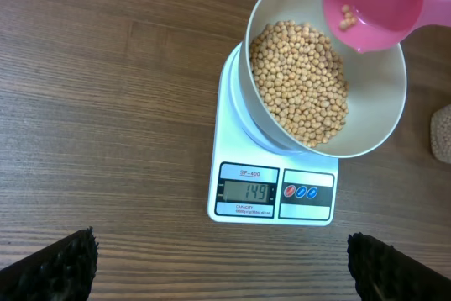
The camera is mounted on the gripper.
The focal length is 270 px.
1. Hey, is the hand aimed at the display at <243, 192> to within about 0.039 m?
No
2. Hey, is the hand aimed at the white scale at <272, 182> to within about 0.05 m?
No
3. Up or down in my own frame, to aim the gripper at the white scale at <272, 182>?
Down
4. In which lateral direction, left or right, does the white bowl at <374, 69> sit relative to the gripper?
Right
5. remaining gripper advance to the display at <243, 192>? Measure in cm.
16.7 cm
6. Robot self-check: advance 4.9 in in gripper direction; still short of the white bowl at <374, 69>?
Yes
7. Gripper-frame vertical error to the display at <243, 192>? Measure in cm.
9.3 cm down
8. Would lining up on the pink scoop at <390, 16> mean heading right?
Yes
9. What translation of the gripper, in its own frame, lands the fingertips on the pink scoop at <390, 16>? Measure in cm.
12.0 cm to the right, 7.3 cm up, 15.5 cm forward
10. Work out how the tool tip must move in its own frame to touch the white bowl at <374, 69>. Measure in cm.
15.2 cm to the right, 2.3 cm up, 22.2 cm forward
